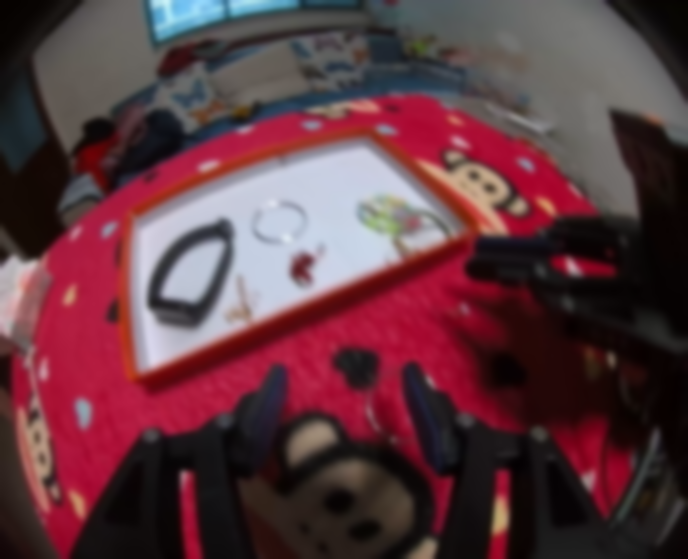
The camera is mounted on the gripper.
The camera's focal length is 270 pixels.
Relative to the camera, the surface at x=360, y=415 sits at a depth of 15 centimetres.
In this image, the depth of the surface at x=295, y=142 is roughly 25 centimetres.
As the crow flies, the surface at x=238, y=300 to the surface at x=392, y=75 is 230 centimetres.
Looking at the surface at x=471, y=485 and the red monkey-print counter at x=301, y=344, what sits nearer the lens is the surface at x=471, y=485.
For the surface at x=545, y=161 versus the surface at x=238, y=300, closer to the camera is the surface at x=238, y=300.
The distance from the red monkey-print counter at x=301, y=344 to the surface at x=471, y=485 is 14 centimetres.
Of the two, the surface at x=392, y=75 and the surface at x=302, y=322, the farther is the surface at x=392, y=75.
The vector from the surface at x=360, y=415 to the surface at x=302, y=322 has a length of 7 centimetres.
